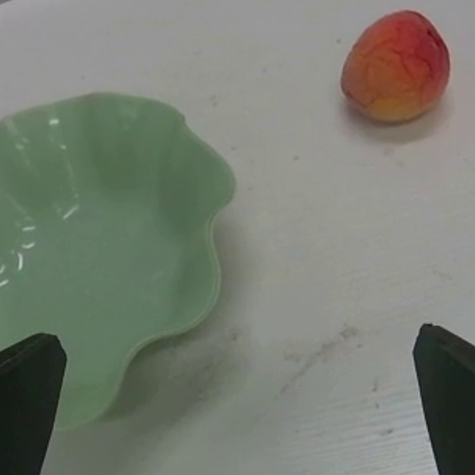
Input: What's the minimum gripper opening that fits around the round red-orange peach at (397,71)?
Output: Around 6.5 centimeters across.
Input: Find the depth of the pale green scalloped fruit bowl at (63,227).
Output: It's 41.6 centimeters away.
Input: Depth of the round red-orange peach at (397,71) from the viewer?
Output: It's 37.0 centimeters away.
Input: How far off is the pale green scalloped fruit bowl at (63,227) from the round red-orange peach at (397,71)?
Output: Roughly 23.7 centimeters.
